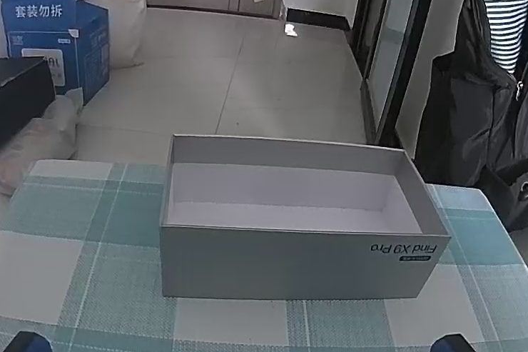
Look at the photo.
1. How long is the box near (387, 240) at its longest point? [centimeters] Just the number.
20.4
